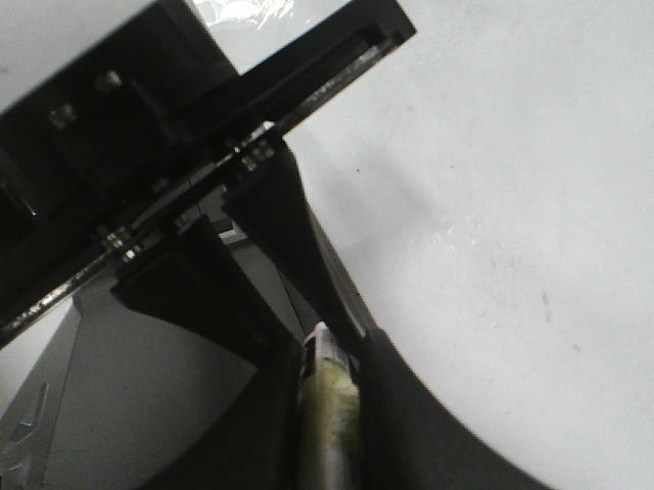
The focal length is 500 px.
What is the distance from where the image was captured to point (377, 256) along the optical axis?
26.5 cm

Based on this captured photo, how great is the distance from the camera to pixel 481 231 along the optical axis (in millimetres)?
231

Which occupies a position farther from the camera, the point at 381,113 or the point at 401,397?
the point at 381,113

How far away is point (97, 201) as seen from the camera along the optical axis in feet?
0.404

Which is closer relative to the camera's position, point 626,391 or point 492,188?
point 626,391

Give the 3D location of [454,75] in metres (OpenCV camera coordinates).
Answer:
(0.065, -0.084, 0.264)

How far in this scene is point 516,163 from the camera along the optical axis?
0.229 metres

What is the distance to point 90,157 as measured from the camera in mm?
116

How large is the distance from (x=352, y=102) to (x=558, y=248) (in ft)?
0.507

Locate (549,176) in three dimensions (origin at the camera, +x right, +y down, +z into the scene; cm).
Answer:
(9.5, -2.5, 21.8)

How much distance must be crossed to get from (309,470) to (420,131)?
216 millimetres

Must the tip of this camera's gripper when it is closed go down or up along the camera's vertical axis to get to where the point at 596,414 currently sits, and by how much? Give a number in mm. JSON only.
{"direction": "down", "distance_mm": 35}

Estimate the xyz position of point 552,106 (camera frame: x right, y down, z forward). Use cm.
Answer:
(9.9, -5.7, 22.6)

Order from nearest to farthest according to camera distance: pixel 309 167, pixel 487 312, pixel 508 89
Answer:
pixel 487 312
pixel 508 89
pixel 309 167

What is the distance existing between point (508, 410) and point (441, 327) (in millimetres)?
45

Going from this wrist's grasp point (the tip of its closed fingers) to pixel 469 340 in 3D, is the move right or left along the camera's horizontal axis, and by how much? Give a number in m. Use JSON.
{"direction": "right", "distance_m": 0.061}

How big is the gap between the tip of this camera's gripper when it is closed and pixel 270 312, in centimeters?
3.9

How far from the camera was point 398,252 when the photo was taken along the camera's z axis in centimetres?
25.7

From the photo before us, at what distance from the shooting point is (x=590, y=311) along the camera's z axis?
19.5 cm

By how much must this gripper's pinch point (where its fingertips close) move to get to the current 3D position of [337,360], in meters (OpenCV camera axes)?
(0.001, -0.005, -0.012)

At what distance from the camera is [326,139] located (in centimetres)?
31.2

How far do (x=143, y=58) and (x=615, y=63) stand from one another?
0.193 m

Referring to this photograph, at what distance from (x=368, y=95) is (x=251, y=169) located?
0.610 ft

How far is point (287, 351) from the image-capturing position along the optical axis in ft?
0.332

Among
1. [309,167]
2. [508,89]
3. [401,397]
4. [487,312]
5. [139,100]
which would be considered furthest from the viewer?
[309,167]

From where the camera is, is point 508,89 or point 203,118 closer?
point 203,118

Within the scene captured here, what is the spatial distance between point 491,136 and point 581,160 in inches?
1.73
